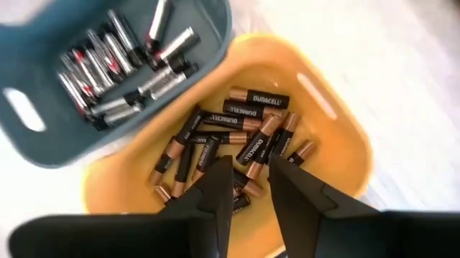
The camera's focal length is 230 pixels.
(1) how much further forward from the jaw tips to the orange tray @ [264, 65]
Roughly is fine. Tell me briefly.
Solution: Something like 68 millimeters.
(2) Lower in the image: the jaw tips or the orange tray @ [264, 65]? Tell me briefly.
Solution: In the image, the jaw tips appear lower than the orange tray @ [264, 65].
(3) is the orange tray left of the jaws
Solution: no
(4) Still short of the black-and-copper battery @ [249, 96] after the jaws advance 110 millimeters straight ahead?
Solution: no
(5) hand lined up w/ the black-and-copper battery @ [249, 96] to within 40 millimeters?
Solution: yes
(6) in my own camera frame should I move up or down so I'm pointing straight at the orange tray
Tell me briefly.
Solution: Up, as the camera sees it.
